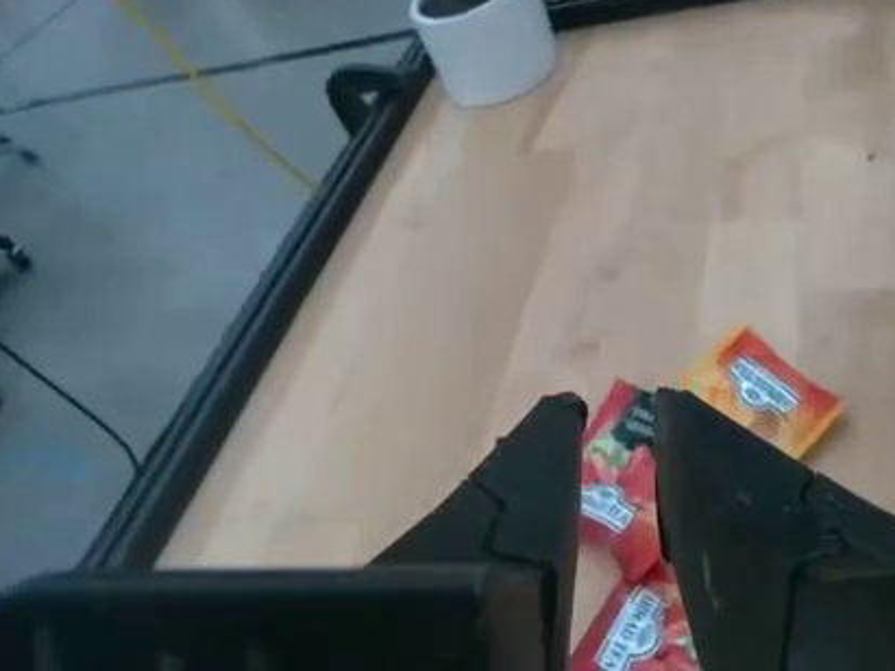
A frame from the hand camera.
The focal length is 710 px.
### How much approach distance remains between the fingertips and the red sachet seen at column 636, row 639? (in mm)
91

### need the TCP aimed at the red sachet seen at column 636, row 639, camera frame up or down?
down

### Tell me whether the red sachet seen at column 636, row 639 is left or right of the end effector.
right

